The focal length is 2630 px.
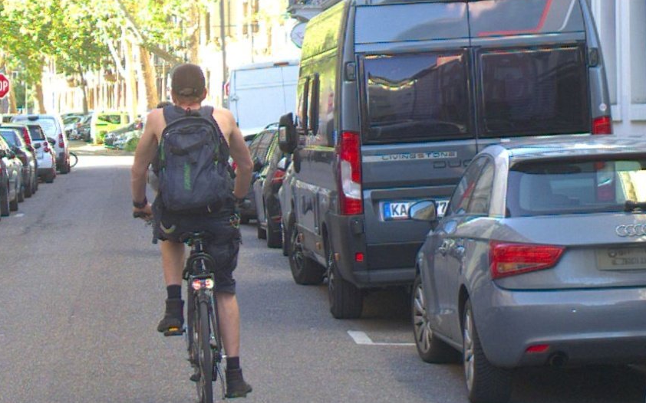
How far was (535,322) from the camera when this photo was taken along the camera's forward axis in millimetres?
13755

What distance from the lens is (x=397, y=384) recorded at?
1550cm

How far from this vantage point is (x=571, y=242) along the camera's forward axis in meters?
13.9

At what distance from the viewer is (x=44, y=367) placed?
52.5ft

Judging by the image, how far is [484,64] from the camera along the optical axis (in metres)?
19.0

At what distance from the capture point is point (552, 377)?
46.6 ft

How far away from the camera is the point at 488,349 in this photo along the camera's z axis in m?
14.5

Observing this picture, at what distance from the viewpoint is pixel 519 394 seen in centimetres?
1412
